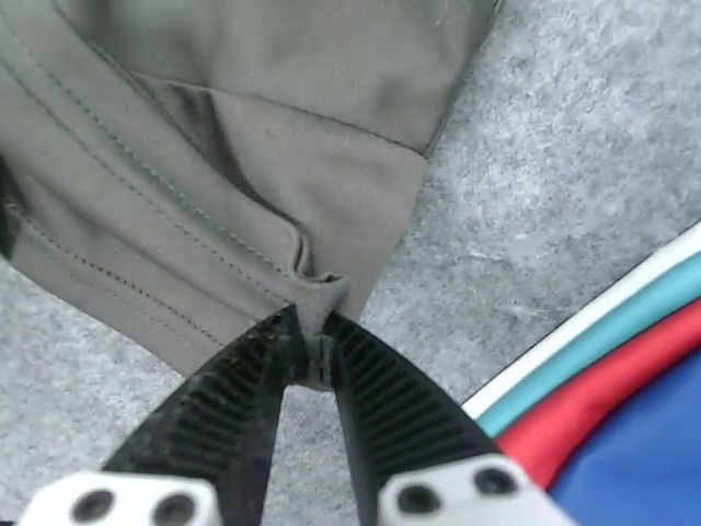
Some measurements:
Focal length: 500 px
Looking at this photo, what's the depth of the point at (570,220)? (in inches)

About 6.8 inches.

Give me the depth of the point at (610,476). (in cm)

About 15.8 centimetres.

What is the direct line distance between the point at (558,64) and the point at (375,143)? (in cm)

About 6.2 centimetres.

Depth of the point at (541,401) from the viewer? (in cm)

About 17.4 centimetres.

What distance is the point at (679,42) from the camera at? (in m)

About 0.154 metres.

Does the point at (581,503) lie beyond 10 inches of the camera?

No.

